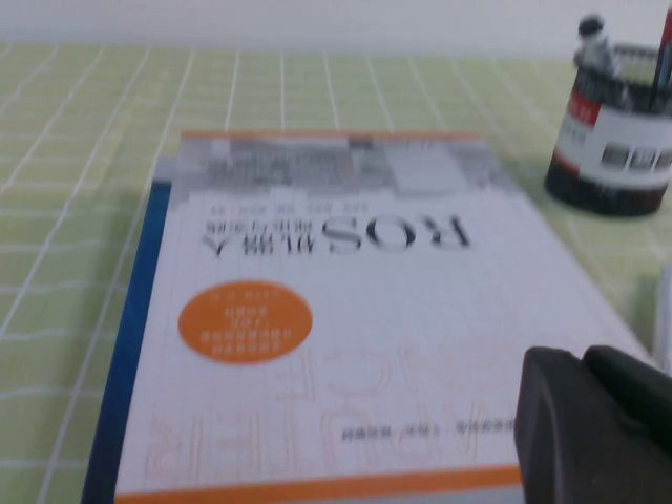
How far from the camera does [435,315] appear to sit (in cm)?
25.1

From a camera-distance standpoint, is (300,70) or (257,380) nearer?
(257,380)

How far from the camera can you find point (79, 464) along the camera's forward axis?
0.848 feet

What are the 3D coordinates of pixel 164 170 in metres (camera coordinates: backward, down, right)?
(-0.385, -0.054, -0.100)

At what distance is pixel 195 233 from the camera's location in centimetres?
29.3

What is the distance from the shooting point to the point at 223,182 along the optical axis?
333 mm

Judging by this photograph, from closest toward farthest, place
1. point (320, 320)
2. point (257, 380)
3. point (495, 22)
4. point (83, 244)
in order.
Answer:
point (257, 380) → point (320, 320) → point (83, 244) → point (495, 22)

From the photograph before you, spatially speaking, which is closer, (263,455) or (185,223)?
(263,455)

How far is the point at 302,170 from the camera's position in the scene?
347 millimetres

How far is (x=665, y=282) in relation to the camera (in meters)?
0.364

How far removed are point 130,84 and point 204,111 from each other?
9.6 centimetres

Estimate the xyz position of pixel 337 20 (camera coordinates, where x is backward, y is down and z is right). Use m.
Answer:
(-0.715, -0.269, 0.009)

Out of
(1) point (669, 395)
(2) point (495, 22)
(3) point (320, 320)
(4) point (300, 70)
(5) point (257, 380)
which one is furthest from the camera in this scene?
(2) point (495, 22)

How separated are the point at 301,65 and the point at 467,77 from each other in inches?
6.87

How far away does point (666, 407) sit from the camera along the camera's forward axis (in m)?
0.088

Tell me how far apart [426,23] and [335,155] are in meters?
0.432

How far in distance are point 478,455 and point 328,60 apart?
0.576 metres

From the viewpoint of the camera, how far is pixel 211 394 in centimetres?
21.3

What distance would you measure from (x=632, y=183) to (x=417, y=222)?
0.201m

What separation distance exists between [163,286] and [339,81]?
1.428 ft

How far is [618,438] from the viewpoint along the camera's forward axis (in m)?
0.080

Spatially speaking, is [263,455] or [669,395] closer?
[669,395]

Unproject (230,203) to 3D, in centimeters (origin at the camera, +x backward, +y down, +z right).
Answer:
(-31.6, -2.9, -4.9)
